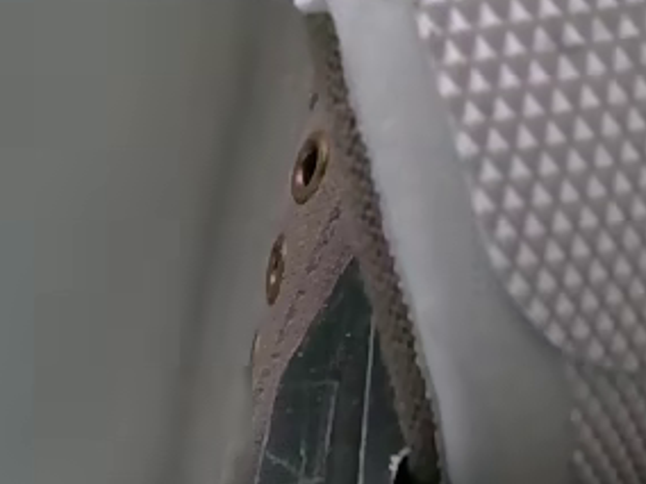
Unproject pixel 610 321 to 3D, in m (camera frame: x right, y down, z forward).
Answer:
(0.019, 0.005, 0.057)

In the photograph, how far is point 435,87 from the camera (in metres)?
0.056

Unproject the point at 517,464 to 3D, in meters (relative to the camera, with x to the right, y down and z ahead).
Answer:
(0.013, 0.015, 0.058)

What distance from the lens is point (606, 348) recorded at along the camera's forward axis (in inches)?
2.24

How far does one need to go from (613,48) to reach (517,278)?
0.054 feet

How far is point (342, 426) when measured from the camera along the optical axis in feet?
0.218

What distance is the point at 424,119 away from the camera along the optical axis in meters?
0.057

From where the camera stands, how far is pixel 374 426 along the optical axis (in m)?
0.065

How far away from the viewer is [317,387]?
2.79 inches

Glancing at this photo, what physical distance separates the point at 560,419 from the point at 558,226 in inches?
0.50

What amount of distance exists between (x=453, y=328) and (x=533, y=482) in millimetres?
12

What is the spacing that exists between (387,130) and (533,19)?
12 millimetres

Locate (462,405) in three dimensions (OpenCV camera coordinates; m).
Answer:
(0.009, 0.011, 0.058)

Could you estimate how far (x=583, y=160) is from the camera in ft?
0.184

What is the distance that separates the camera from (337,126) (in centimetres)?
6.4

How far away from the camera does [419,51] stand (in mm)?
56
